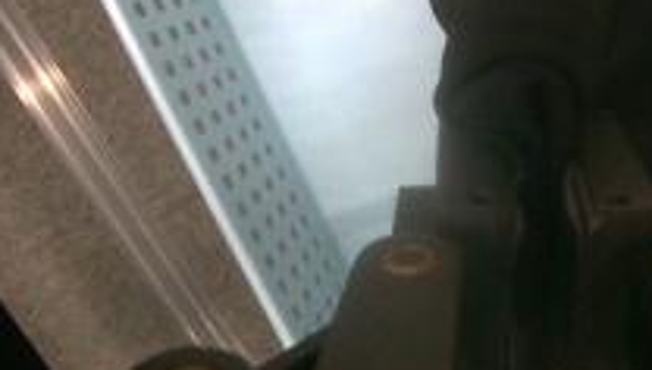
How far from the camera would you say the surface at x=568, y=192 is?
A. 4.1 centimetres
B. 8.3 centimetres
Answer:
B
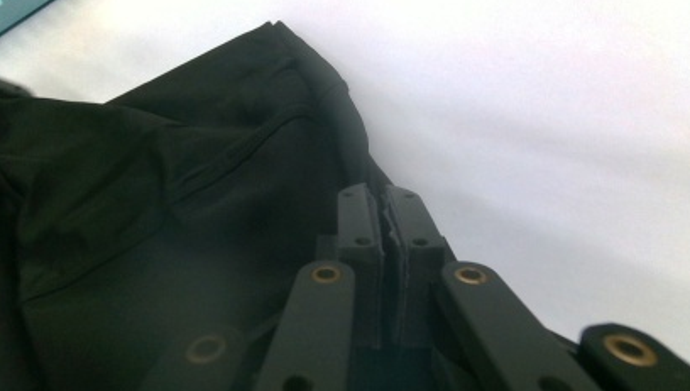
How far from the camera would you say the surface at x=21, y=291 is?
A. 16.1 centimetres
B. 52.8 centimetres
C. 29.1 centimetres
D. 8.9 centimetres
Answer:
A
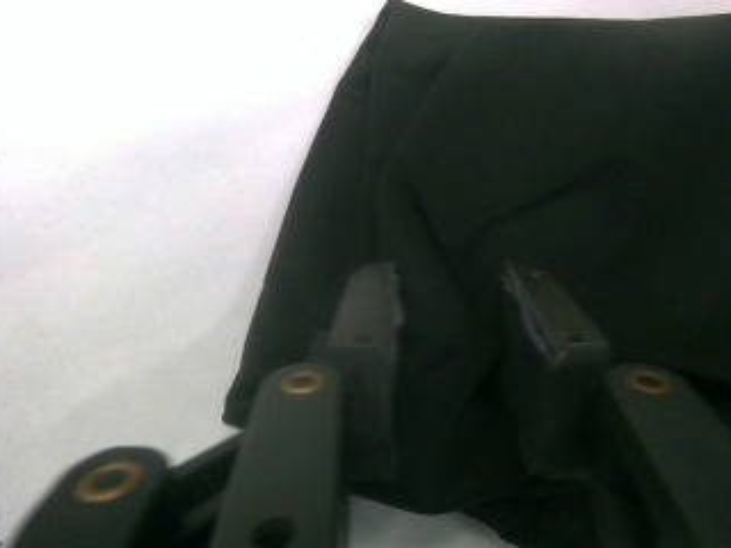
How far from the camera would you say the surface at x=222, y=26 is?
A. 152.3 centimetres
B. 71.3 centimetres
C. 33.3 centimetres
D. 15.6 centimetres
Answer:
D
